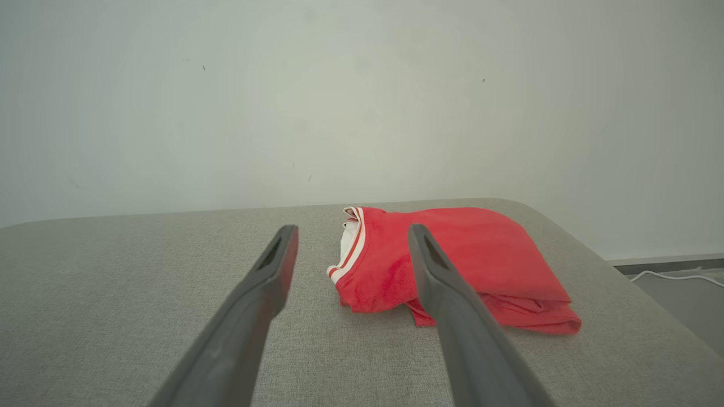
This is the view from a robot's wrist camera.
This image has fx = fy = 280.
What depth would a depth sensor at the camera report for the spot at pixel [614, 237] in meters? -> 0.746 meters
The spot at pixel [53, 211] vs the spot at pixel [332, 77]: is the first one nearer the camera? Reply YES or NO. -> NO
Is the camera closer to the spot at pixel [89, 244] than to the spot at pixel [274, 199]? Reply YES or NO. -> YES
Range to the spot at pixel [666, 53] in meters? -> 0.543 meters
